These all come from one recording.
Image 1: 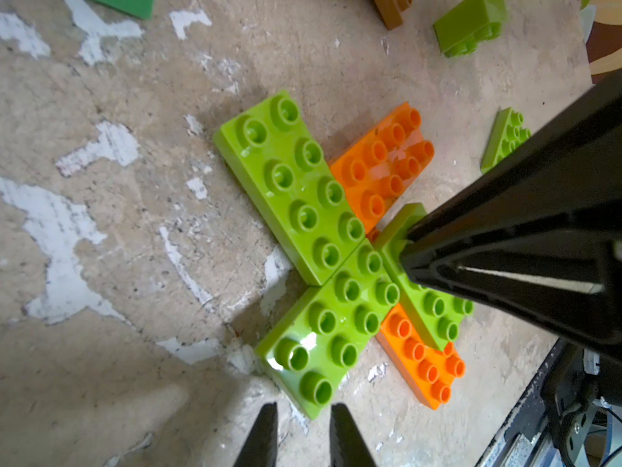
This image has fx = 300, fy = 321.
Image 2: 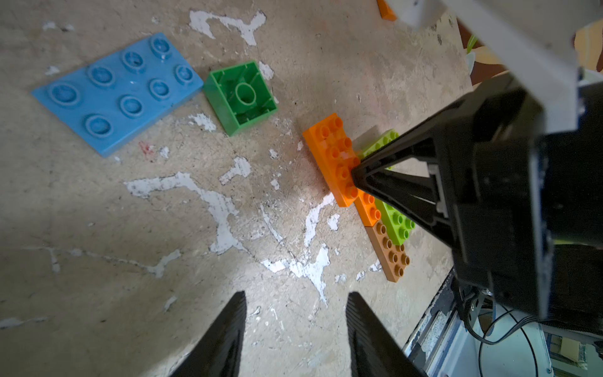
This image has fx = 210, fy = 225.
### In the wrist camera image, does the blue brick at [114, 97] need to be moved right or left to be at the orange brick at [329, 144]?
right

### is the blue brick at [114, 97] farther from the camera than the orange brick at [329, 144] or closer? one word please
closer

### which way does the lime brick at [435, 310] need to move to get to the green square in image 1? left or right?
left

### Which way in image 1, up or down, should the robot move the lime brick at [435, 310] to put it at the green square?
up

